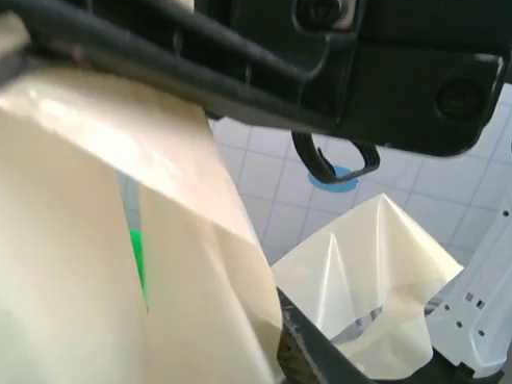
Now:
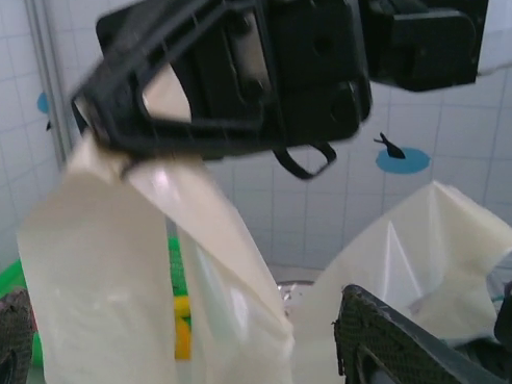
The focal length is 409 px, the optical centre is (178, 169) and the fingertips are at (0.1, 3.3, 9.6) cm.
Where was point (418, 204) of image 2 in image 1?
[365, 216]
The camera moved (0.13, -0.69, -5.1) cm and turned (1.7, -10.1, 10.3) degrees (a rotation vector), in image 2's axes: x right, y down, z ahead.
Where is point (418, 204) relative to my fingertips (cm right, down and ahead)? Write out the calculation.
Same point in image 1: (365, 216)
Lens distortion: small
Without the rotation = (365, 216) rotated by (-1.7, 10.1, -10.3) degrees = (469, 189)
Parallax in x = 469 − 418 = 51 px
Pixels from centre = 469 − 178 = 291 px
Depth = (focal length × move right − pixels from centre × move ahead) / parallax = (409 × 0.13 − 291 × (-5.1)) / 51 = (53.17 − (-1484.1)) / 51 = 1537.27 / 51 = 30.1 cm
Right of the camera ≈ 17.9 cm
Down from the camera ≈ 2.6 cm
Offset = (right, down, depth) − fingertips = (17.9, 2.6, 30.1) − (0.1, 3.3, 9.6) = (17.8, -0.7, 20.5) cm
Between the fingers? no
